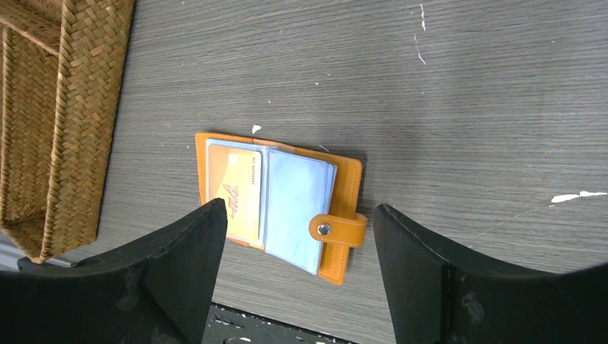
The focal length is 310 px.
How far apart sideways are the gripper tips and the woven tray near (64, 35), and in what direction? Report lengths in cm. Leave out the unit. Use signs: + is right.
-19.7
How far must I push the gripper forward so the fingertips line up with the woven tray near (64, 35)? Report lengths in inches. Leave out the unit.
6.5
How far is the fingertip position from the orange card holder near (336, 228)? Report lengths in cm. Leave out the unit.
8.1
